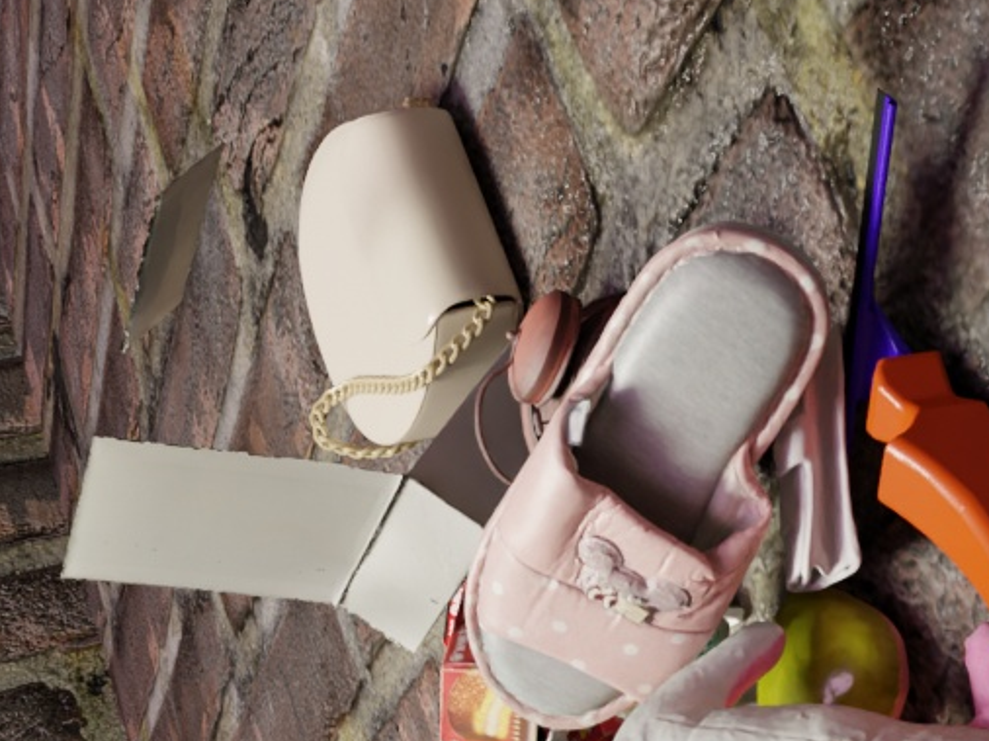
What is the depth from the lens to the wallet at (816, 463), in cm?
81.3
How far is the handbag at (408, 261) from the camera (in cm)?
121.7
